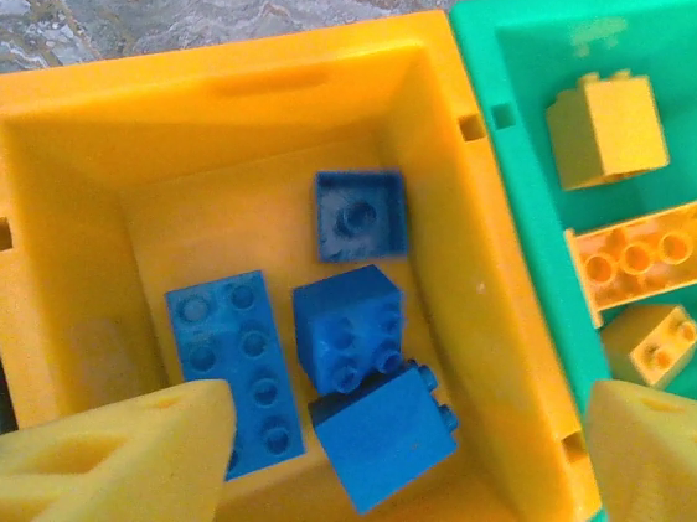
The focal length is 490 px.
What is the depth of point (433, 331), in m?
0.20
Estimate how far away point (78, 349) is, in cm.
11.1
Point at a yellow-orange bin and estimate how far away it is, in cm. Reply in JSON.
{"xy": [248, 88], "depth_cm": 12.8}
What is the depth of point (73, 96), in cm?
10.8
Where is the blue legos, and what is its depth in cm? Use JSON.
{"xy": [354, 330], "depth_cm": 16.0}
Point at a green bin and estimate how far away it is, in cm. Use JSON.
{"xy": [527, 212], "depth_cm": 13.0}
